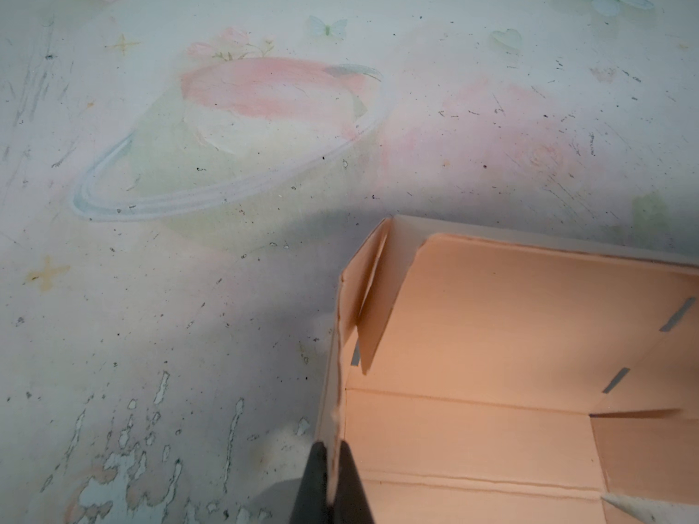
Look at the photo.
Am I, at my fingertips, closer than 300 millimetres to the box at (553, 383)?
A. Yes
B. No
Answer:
A
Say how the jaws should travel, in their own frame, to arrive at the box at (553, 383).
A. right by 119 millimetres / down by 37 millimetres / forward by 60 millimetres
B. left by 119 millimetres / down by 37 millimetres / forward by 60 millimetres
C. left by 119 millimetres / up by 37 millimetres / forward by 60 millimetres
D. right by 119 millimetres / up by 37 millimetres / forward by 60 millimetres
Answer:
A
